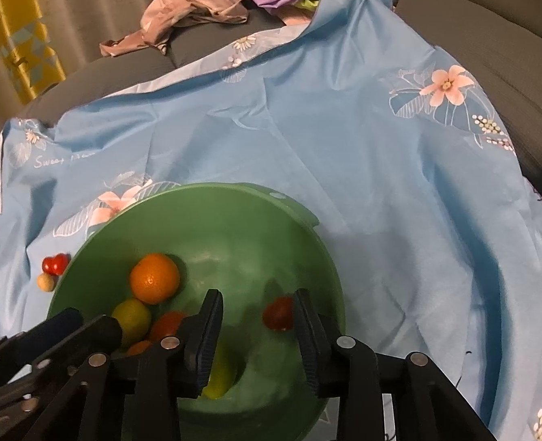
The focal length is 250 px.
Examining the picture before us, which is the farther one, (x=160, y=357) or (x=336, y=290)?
(x=336, y=290)

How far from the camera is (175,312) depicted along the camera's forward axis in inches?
6.94

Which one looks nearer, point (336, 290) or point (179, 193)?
point (336, 290)

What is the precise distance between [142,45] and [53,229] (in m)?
0.45

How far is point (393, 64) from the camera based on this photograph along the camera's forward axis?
40.4 cm

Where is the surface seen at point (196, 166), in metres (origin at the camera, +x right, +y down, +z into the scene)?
(-0.101, -0.073, 0.323)

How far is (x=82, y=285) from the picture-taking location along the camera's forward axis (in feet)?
0.52

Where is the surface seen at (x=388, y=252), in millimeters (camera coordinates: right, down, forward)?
(105, 28, 203)

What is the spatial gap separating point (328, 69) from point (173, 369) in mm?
548

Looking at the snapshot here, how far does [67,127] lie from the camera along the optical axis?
0.40 metres

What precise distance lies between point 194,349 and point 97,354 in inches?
1.39

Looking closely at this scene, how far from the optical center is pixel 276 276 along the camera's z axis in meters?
0.19

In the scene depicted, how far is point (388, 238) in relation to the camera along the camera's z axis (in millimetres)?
213

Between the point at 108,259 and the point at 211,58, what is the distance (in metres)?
0.44

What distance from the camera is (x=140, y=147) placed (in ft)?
1.31

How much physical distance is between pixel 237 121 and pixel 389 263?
0.31m

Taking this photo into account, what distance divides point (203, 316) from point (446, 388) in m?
0.09

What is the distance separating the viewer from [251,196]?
0.17 meters

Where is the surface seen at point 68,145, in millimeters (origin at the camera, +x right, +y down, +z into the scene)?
(-469, -182, 421)

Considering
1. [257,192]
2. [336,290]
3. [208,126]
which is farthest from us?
[208,126]

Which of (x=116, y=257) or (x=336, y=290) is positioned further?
(x=116, y=257)

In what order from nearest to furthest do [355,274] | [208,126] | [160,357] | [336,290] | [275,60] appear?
1. [160,357]
2. [336,290]
3. [355,274]
4. [208,126]
5. [275,60]

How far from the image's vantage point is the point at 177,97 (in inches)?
18.94
